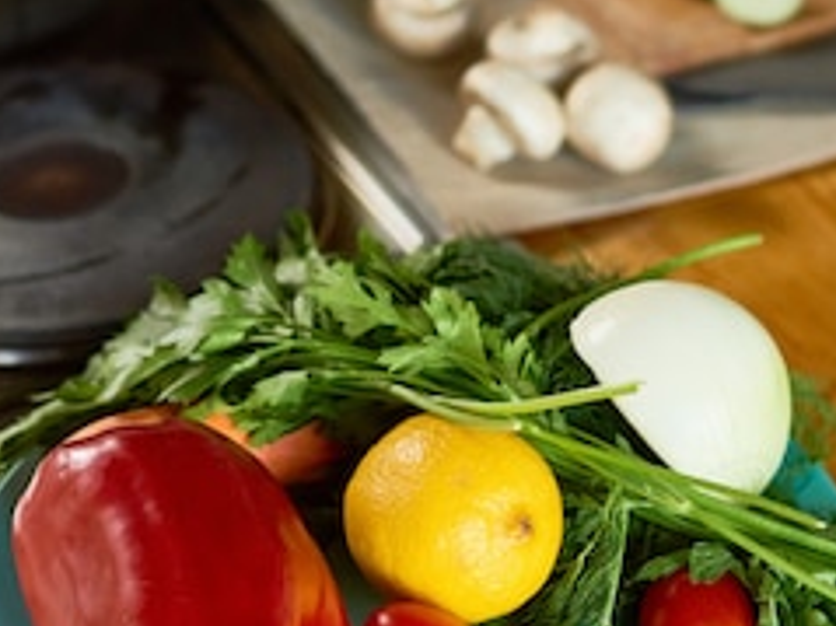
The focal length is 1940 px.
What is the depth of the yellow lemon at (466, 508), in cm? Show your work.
Opposite edges: (341, 520), (563, 520)
Actual size ≈ 8.8 cm
Apparent size = 563 - 341 = 222 px
Distance = focal length · actual size / apparent size = 1940 · 8.8 / 222 = 76.9 cm
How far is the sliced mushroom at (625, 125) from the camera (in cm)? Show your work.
Opposite edges: (619, 63), (620, 175)
Actual size ≈ 6.6 cm
Apparent size = √((620 - 619)² + (175 - 63)²) = 112 px
Distance = focal length · actual size / apparent size = 1940 · 6.6 / 112 = 114.3 cm
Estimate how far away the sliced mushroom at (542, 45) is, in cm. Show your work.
Opposite edges: (499, 20), (589, 63)
Actual size ≈ 6.2 cm
Apparent size = √((589 - 499)² + (63 - 20)²) = 100 px
Distance = focal length · actual size / apparent size = 1940 · 6.2 / 100 = 120.3 cm
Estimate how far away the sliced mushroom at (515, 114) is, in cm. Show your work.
Opposite edges: (475, 62), (559, 152)
Actual size ≈ 7.3 cm
Apparent size = √((559 - 475)² + (152 - 62)²) = 123 px
Distance = focal length · actual size / apparent size = 1940 · 7.3 / 123 = 115.1 cm
